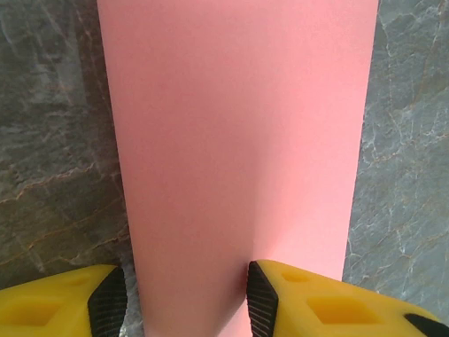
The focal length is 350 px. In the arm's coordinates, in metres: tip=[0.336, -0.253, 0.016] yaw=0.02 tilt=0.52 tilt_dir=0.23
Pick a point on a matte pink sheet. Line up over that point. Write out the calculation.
Matte pink sheet: pixel (238, 34)
Going straight down, the gripper lands at: (182, 275)
Gap right in the image ≈ 0.014 m
Gap up in the image ≈ 0.062 m
Image right, in the arm's axes = (cos(yaw), sin(yaw)) = (cos(0.02), sin(0.02)) = (1.000, 0.020)
Image up, in the arm's axes = (-sin(yaw), cos(yaw)) = (-0.020, 1.000)
Move = gap right × image right + gap up × image up = 0.014 × (1.000, 0.020) + 0.062 × (-0.020, 1.000) = (0.013, 0.062) m
New position = tip + move = (0.336, -0.253) + (0.013, 0.062) = (0.349, -0.191) m
Length of the move = √(0.013² + 0.062²) = 0.063 m
Lined up already (within 0.02 m)? 0.063 ≥ 0.02, so no
